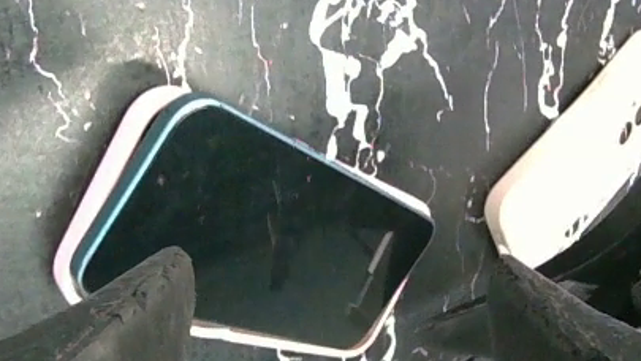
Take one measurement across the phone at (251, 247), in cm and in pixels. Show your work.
Real span: about 7.6 cm
Edges: (213, 337), (298, 141)
Apparent span = sqrt((298 - 213)^2 + (337 - 141)^2) = 214 px
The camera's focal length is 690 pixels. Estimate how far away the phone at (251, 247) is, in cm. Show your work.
Depth = focal length * real span / apparent span = 690 * 7.6 / 214 = 24.5 cm
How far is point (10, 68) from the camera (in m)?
0.182
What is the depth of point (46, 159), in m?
0.196
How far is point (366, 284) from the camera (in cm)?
28.5
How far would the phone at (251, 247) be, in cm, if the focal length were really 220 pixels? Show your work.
Depth = focal length * real span / apparent span = 220 * 7.6 / 214 = 7.8 cm
